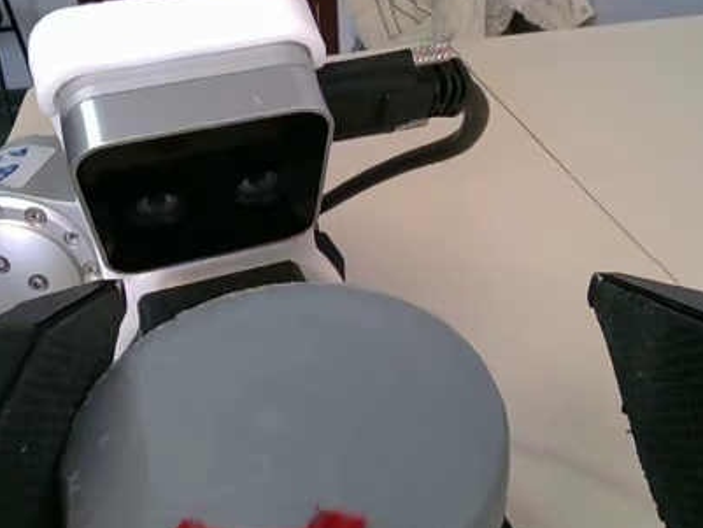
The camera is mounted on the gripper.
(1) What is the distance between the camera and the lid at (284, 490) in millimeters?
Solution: I'd say 65 mm.
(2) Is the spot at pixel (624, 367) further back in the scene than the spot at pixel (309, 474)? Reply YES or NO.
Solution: YES
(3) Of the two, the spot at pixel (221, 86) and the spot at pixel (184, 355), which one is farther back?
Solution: Looks like the spot at pixel (221, 86).
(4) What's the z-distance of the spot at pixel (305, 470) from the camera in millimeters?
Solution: Around 67 mm.
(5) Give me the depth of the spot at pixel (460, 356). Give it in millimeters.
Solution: Roughly 80 mm.
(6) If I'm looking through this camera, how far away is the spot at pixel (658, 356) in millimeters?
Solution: Its depth is about 86 mm.
